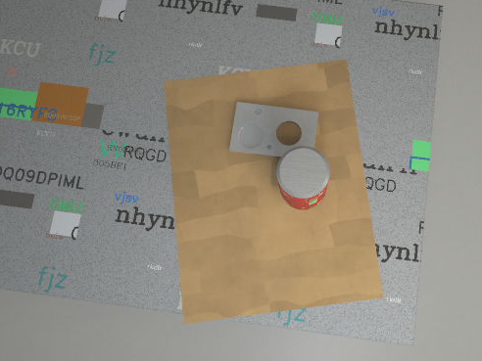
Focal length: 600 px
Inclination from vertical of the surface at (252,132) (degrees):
90°
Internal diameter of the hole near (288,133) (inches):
1.4 in
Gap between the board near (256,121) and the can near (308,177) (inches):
0.2 in
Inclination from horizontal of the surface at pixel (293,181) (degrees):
0°
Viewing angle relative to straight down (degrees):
12°
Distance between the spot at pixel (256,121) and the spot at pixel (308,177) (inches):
6.7 in
